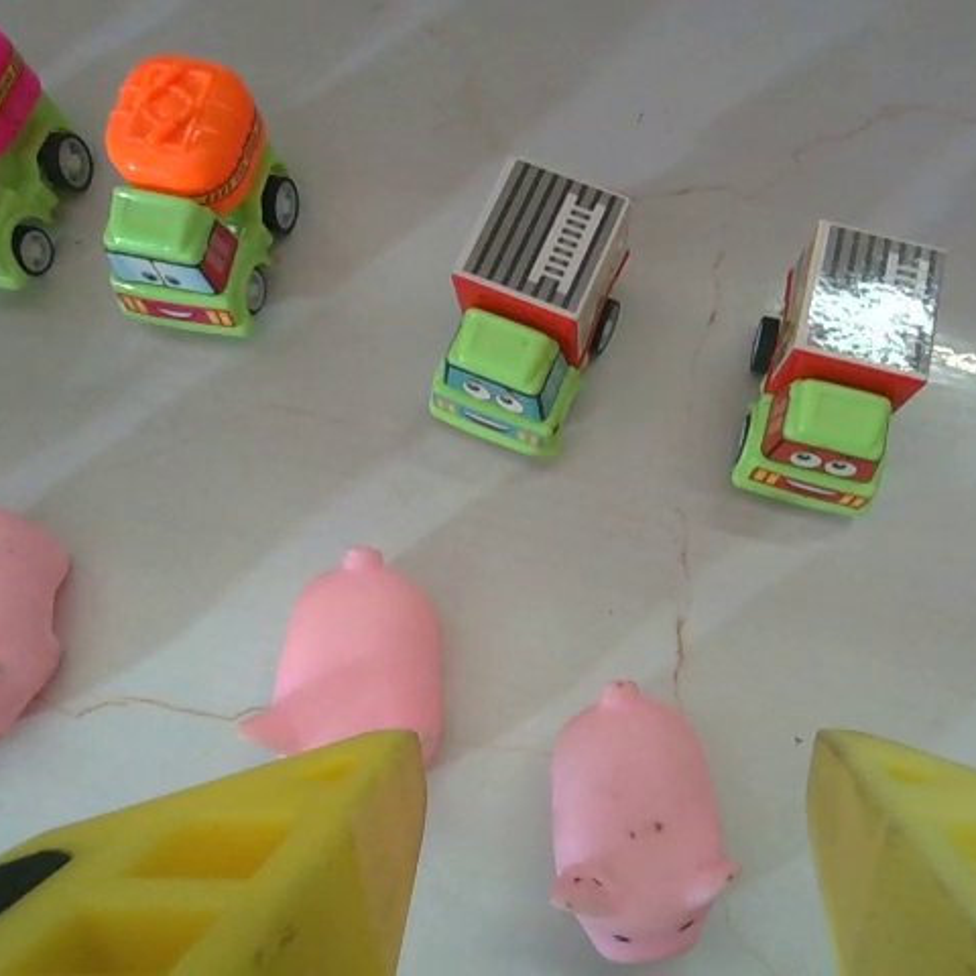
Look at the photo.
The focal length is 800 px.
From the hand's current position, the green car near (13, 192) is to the left.
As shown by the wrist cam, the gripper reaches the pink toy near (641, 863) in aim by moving down.
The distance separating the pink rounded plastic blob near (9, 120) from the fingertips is 19cm.
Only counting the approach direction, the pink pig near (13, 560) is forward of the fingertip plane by 6cm.
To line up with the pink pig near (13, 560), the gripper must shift left.
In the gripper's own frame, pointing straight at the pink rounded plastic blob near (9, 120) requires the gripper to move up.
